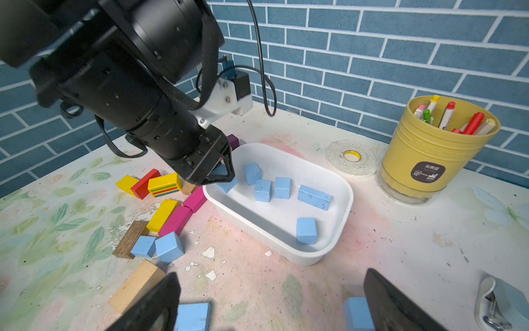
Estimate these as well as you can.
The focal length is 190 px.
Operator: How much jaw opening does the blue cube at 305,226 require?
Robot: 3.2 cm
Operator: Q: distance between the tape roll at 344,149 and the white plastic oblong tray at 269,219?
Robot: 27.2 cm
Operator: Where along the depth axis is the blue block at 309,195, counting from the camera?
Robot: 36.0 cm
